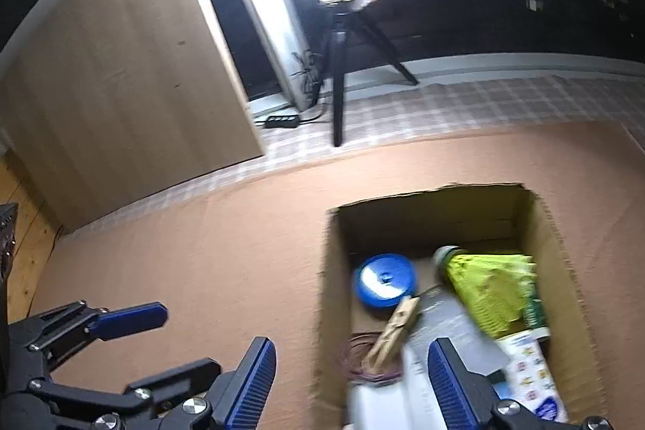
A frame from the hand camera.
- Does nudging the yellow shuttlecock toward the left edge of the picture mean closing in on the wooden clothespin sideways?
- Yes
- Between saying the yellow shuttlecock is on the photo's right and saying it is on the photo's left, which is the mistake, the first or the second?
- The second
